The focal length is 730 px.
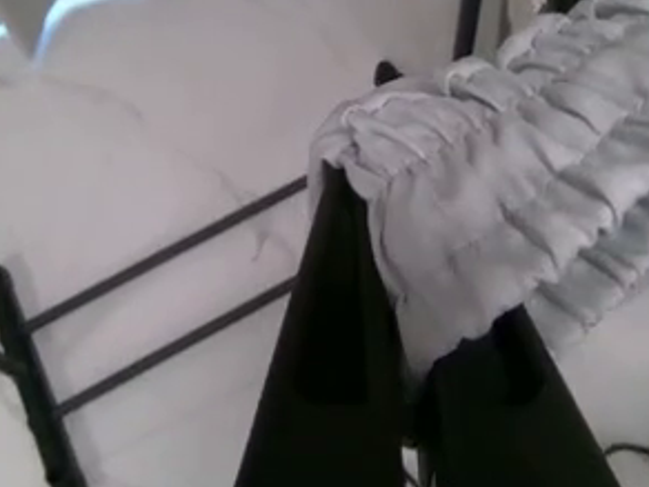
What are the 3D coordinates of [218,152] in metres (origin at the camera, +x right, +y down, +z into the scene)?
(-0.175, -0.153, 1.197)

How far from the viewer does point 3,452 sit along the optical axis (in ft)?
3.337

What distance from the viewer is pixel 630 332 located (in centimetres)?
102.3

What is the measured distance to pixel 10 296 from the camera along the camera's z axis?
109.7 centimetres

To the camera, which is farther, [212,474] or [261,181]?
[261,181]

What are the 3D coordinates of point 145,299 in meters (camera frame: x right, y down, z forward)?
(-0.270, 0.083, 1.096)

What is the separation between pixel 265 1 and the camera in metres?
1.335

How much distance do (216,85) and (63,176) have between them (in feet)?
0.997

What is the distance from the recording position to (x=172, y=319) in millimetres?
1079

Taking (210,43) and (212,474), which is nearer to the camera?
(212,474)

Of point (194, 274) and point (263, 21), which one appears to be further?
point (263, 21)

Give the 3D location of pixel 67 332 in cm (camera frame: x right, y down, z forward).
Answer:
(-38.3, 13.2, 108.3)

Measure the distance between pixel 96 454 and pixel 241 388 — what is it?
0.707 feet

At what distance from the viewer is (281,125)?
1.212 meters

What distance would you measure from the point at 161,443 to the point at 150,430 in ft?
0.084

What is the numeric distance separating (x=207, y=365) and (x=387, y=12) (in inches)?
28.00

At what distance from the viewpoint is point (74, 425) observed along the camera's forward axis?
3.360ft

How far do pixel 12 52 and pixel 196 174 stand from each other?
0.471 m

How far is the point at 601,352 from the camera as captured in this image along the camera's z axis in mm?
1013

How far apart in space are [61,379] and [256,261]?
330 millimetres

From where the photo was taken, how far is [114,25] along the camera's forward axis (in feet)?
4.385
